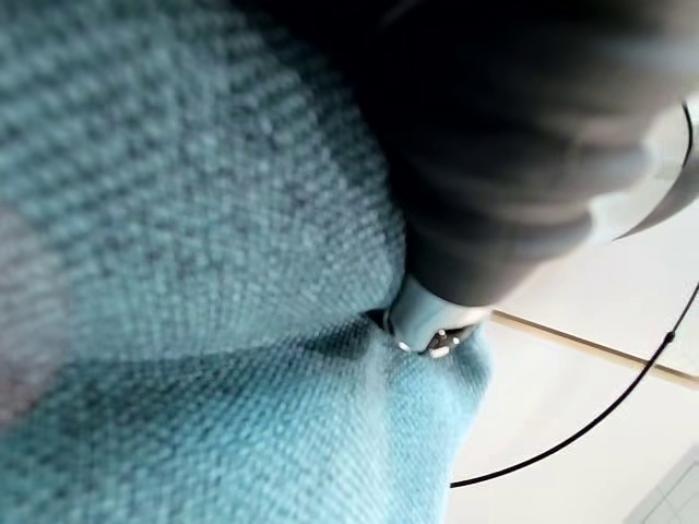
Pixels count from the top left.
- How far are pixel (636, 59) and pixel (388, 258) from each other in cm? Tell me briefly.
- Around 5.0 cm.
- How far are pixel (321, 451) and pixel (299, 341) from each other in cm? Tell me briefly.
- Around 2.3 cm.
- How far are pixel (95, 370) and pixel (555, 74) from each other in cm? Tell me briefly.
- Around 8.4 cm.
- how far away is pixel (321, 451) from the camera in this shot
I need it in cm. Tell me briefly.
- Depth: 7.0 cm.
- how far away is pixel (95, 370) from the camera in this shot
I need it in cm. Tell me briefly.
- Around 5.6 cm.
- How far away does pixel (388, 258) sit from the point where this was shot in cm? Tell me briefly.
- Depth: 7.4 cm.
